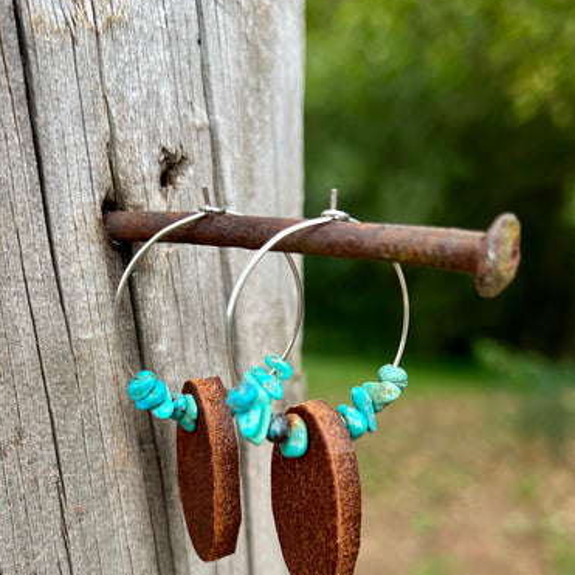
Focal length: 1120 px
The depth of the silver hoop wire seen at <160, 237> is 0.16 metres.
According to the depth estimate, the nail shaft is 0.14 metres from the camera.
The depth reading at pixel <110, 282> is 0.16 metres.
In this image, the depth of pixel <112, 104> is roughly 0.16 metres.
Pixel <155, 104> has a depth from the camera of 0.16 metres.
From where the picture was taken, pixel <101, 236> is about 0.16 metres away.
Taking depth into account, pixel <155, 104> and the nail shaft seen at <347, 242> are 0.04 metres apart.
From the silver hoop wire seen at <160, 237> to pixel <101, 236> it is 0.01 metres.
